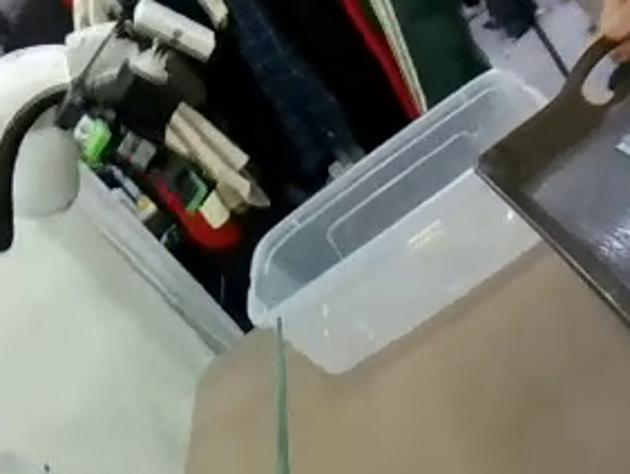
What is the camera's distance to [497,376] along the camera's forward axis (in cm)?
59.2

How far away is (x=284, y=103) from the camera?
70.34 inches

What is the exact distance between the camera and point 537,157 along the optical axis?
1.841 feet

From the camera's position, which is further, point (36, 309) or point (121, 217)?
point (121, 217)

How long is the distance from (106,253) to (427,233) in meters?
1.409

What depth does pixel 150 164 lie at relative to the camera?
67.9 centimetres

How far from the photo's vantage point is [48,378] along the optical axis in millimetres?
1905

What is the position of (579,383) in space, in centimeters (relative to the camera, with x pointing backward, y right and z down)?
(-52.4, 18.2, 9.6)

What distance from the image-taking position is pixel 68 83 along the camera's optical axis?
2.365ft

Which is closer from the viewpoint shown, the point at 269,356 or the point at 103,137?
the point at 103,137

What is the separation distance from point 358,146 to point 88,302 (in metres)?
0.736

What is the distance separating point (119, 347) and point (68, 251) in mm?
271

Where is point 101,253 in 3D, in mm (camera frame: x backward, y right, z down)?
(-1930, -521, 34)

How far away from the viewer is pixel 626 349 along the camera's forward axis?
51.8 cm

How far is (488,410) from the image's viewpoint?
0.567m

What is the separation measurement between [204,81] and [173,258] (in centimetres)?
59.0

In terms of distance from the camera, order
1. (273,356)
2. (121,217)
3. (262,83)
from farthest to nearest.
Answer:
(121,217) → (262,83) → (273,356)

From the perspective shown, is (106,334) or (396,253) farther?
(106,334)

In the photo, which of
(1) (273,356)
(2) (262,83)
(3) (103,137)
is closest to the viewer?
(3) (103,137)

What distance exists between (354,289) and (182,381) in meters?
1.353

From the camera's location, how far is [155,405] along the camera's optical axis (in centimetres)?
196.4

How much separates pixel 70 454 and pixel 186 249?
2.130ft

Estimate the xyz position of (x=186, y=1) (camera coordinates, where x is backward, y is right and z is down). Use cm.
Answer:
(-181.8, -29.2, -55.6)
